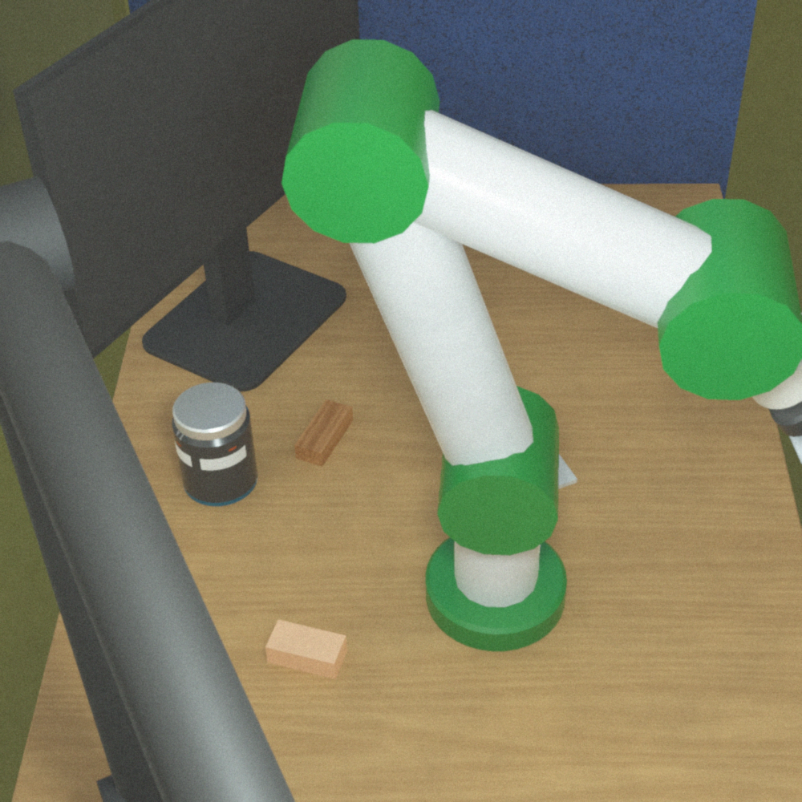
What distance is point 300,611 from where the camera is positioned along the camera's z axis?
4.577 ft

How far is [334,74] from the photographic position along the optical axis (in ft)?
3.371

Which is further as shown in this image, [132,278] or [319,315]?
[319,315]

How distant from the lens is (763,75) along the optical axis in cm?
382.2

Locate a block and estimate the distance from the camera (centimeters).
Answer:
(306, 649), 133.2 centimeters

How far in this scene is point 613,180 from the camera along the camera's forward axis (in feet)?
6.259

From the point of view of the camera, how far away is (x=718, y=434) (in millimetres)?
1561

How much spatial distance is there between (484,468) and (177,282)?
0.510 metres

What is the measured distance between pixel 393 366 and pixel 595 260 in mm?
646

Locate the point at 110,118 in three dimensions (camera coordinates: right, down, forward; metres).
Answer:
(-0.280, -0.272, 1.362)

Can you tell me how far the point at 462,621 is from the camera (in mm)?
1339

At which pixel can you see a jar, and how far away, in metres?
[214,444], 1.431 metres

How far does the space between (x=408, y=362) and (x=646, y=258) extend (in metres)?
0.228

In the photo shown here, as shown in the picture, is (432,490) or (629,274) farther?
(432,490)

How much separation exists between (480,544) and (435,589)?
0.123 meters

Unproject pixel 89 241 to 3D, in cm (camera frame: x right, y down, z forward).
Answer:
(-30.9, -15.9, 140.2)

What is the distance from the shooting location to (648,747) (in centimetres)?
127.4

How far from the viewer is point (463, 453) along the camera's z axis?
1.212 m

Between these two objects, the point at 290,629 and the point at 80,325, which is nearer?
the point at 290,629
